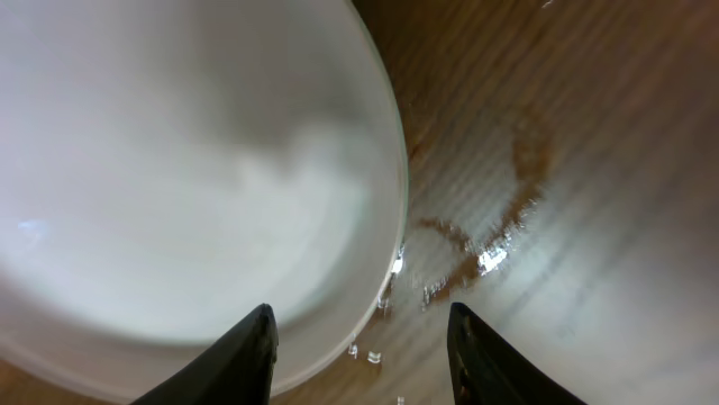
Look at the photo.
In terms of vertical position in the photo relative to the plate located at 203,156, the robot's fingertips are further down.
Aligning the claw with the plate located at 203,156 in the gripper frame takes 6 cm to the left and 3 cm up.
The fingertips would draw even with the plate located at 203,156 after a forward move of 5 cm.
